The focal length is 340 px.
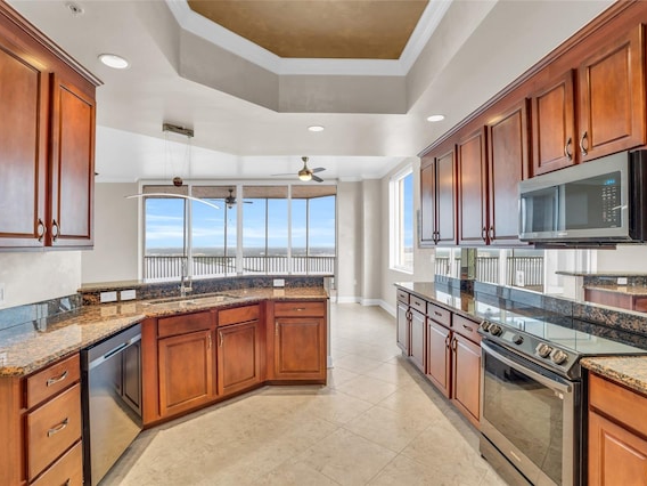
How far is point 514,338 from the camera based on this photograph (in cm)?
208

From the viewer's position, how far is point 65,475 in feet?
5.72

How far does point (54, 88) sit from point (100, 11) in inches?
25.5

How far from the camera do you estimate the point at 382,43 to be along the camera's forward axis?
256cm

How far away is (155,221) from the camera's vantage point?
8.19 metres

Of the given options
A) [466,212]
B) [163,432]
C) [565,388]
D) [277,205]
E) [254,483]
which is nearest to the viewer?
[565,388]

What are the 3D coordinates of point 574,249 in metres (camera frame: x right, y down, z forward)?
(1.61, 0.04, 2.26)

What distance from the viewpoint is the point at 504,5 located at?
1.59 metres

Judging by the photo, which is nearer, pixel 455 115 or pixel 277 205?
pixel 455 115

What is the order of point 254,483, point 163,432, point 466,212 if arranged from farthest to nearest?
point 466,212 > point 163,432 > point 254,483

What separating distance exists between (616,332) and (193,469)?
2.73m

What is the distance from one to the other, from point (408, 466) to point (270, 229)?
21.7ft

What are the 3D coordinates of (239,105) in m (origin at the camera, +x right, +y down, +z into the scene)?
(-0.66, -1.08, 2.68)

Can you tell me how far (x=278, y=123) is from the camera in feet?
10.1

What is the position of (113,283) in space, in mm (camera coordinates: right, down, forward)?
(-1927, 370, 3094)

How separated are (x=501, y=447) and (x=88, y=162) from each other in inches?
131

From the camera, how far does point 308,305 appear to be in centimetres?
344

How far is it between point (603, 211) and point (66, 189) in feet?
9.94

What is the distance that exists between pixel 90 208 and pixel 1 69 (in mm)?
971

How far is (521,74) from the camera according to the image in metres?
2.32

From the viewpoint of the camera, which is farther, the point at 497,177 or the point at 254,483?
the point at 497,177

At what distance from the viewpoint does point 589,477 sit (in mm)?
1620

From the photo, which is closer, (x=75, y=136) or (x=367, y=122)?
(x=75, y=136)
